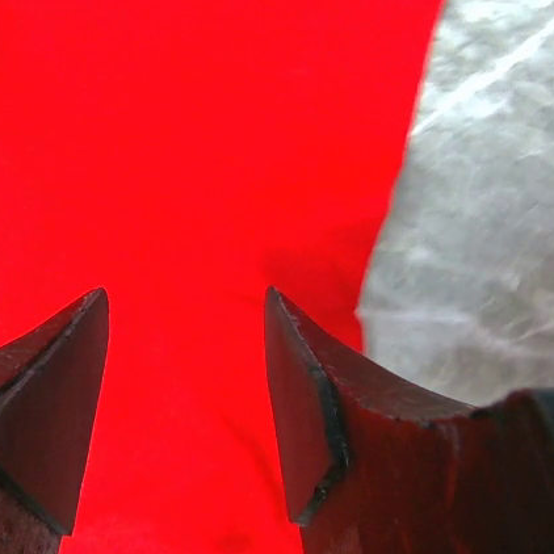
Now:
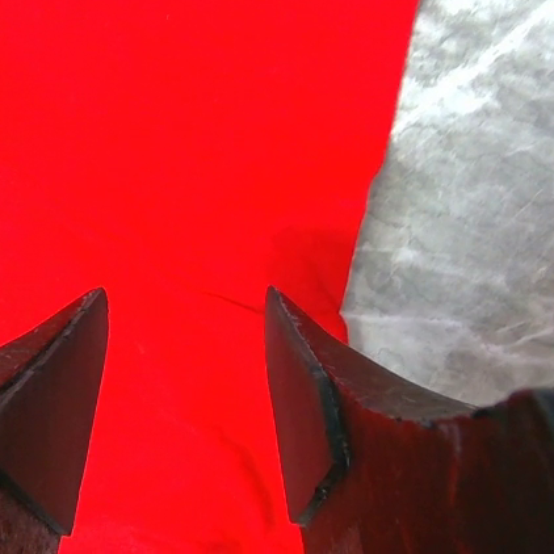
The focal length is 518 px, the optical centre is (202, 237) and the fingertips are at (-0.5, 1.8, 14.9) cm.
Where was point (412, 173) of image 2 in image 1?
[429, 175]
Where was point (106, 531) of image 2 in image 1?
[109, 528]
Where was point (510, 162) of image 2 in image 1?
[521, 165]
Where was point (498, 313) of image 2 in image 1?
[504, 309]
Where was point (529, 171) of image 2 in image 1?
[539, 174]
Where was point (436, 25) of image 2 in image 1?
[456, 32]
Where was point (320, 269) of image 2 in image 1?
[337, 268]
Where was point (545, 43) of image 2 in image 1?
out of view
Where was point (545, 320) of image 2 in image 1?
[548, 316]
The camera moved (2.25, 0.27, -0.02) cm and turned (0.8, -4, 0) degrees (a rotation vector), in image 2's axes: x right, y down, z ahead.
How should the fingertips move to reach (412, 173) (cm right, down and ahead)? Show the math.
In image 1: (429, 175)
Lens distortion: small
With the camera's turn undone = (429, 175) rotated by (-0.8, 4, 0) degrees = (473, 180)
Disparity in x = 473 - 412 = 61 px
Pixels from centre = 473 - 202 = 271 px
Depth = (focal length * move right - pixels from centre * move ahead) / disparity = (518 * 2.25 - 271 * (-0.02)) / 61 = (1165.5 - (-5.42)) / 61 = 1170.92 / 61 = 19.2 cm
Right of the camera = (x - centre x) * depth / focal length = (412 - 202) * 19.2 / 518 = 7.8 cm
Down from the camera = (y - centre y) * depth / focal length = (173 - 237) * 19.2 / 518 = -2.4 cm
From the fingertips = (right, down, depth) - fingertips = (7.8, -2.4, 19.2) - (-0.5, 1.8, 14.9) = (8.3, -4.2, 4.3) cm
Between the fingers? no
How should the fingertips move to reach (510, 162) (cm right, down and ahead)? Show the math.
In image 1: (521, 165)
Lens distortion: small
With the camera's turn undone = (521, 165) rotated by (-0.8, 4, 0) degrees = (573, 169)
Disparity in x = 573 - 510 = 63 px
Pixels from centre = 573 - 202 = 371 px
Depth = (focal length * move right - pixels from centre * move ahead) / disparity = (518 * 2.25 - 371 * (-0.02)) / 63 = (1165.5 - (-7.42)) / 63 = 1172.92 / 63 = 18.6 cm
Right of the camera = (x - centre x) * depth / focal length = (510 - 202) * 18.6 / 518 = 11.1 cm
Down from the camera = (y - centre y) * depth / focal length = (162 - 237) * 18.6 / 518 = -2.7 cm
From the fingertips = (right, down, depth) - fingertips = (11.1, -2.7, 18.6) - (-0.5, 1.8, 14.9) = (11.6, -4.5, 3.7) cm
Between the fingers? no
